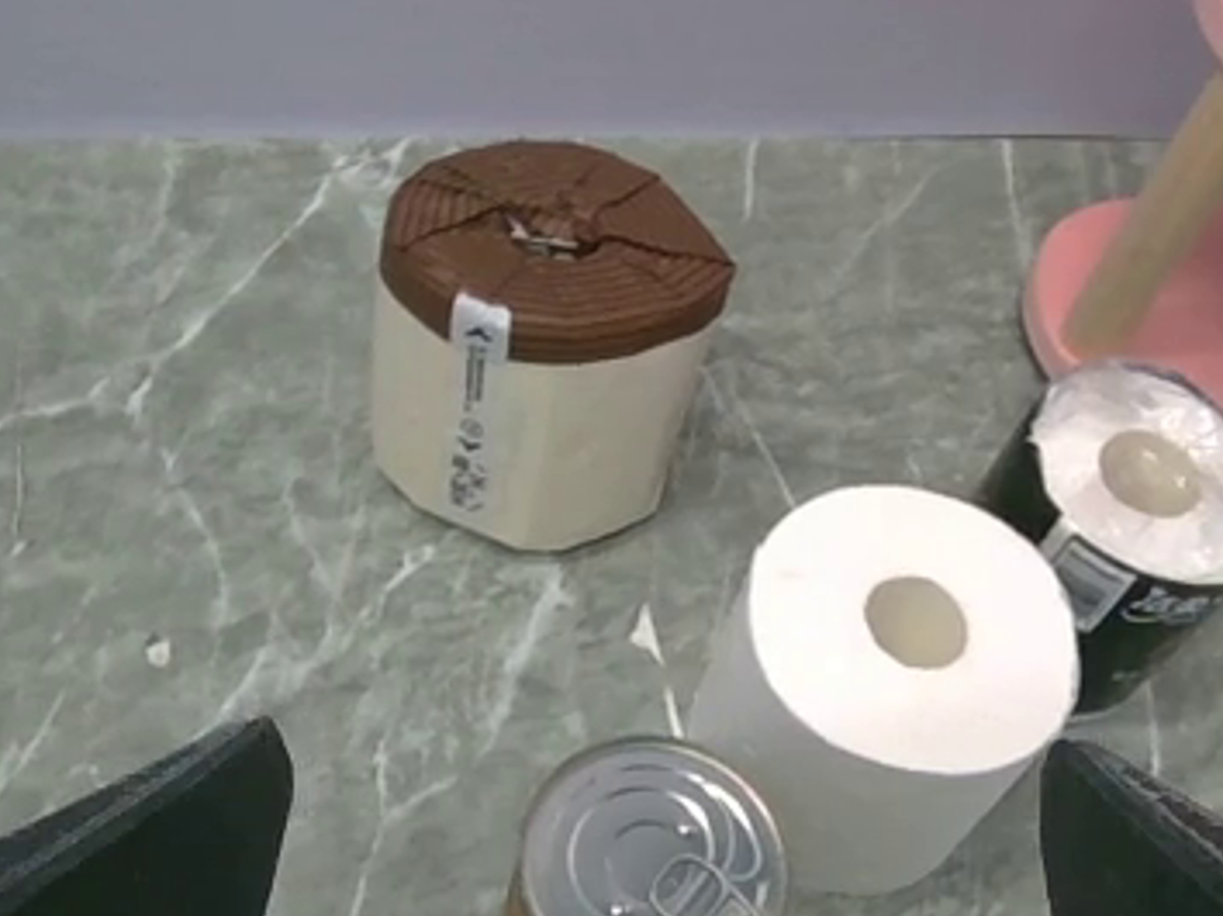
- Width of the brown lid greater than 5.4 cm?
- Yes.
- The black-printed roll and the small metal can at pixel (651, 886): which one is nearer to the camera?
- The small metal can.
